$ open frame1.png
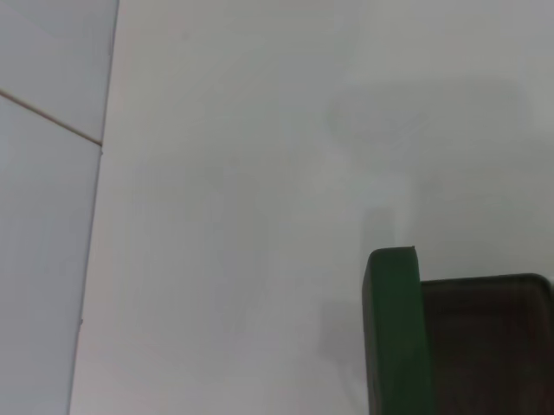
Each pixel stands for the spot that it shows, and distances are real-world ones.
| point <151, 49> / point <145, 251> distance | 0.175 metres |
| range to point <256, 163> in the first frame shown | 0.354 metres |
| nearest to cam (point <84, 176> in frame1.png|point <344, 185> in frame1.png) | Point <344, 185> in frame1.png |
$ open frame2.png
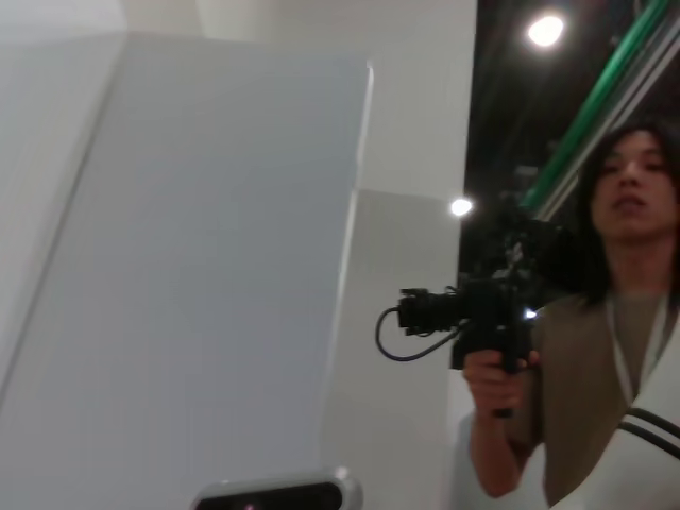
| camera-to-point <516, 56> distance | 3.838 metres |
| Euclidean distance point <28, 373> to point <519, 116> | 3.805 metres |
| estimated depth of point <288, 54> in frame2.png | 0.989 metres |
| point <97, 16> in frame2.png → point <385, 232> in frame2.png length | 1.137 metres |
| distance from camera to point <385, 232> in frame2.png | 1.900 metres |
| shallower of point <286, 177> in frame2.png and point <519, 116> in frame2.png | Point <286, 177> in frame2.png |
